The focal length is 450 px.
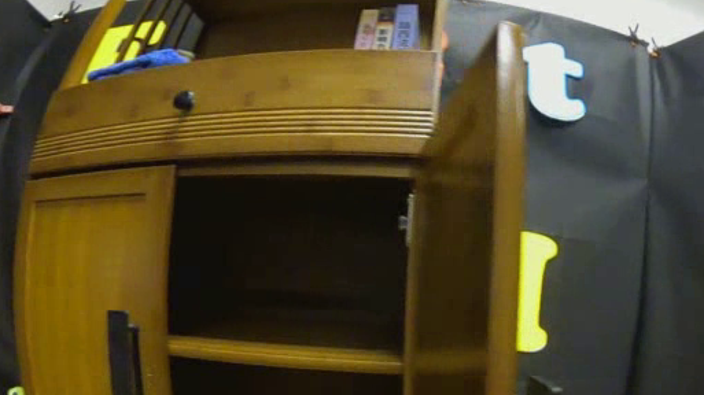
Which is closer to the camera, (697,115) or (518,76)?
(518,76)

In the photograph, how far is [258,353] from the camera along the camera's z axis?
0.451m

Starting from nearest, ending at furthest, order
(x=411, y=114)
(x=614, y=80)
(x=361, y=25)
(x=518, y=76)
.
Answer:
1. (x=518, y=76)
2. (x=411, y=114)
3. (x=361, y=25)
4. (x=614, y=80)

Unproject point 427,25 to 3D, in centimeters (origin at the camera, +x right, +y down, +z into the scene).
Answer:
(12.3, -39.1, 80.6)

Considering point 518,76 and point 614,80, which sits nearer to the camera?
point 518,76

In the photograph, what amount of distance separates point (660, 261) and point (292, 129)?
0.938 metres

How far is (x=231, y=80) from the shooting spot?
50.6 centimetres

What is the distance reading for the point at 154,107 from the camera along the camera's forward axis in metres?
0.513

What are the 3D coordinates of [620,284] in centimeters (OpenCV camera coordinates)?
(66.2, 22.7, 92.1)

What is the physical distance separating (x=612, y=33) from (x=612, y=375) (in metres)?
1.147

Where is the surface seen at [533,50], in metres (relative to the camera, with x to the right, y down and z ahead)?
(0.447, -0.472, 1.058)

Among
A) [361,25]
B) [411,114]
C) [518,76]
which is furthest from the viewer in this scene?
[361,25]

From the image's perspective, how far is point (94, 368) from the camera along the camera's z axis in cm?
44.9

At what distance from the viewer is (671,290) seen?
32.11 inches

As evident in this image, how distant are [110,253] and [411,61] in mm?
424

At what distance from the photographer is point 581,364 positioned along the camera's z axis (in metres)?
0.896

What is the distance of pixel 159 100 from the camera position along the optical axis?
1.690 ft

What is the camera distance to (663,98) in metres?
0.990

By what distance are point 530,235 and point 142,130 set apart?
852 millimetres

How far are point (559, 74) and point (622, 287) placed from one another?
25.97 inches

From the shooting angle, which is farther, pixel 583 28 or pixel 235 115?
pixel 583 28

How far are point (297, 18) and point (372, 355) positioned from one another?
869mm

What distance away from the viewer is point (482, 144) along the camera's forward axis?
169mm
